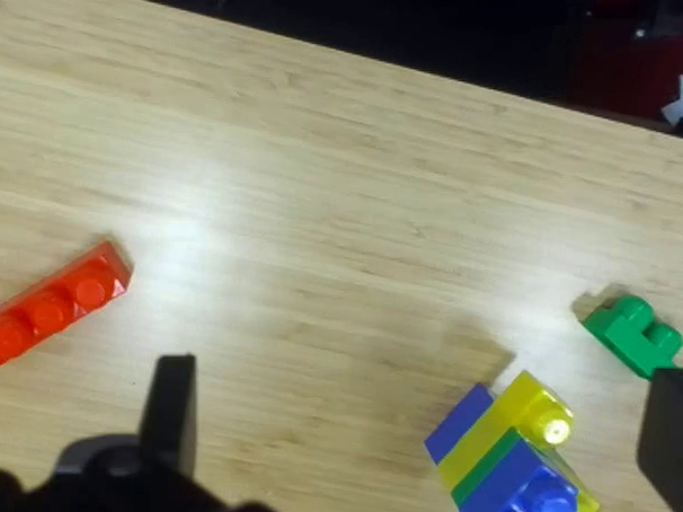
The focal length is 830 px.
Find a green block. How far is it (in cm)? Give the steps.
Position in the image: (623, 334)
Endpoints: (615, 357), (655, 314)
Size in the image = √((655 − 615)² + (357 − 314)²) = 59 px
Real size ≈ 4.4 cm
Depth = focal length × real size ÷ size in the image = 830 × 4.4 ÷ 59 = 61.9 cm
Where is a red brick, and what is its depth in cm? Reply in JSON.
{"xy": [37, 312], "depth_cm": 54.7}
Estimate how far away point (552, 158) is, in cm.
58.9
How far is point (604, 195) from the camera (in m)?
0.599
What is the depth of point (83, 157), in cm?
57.6
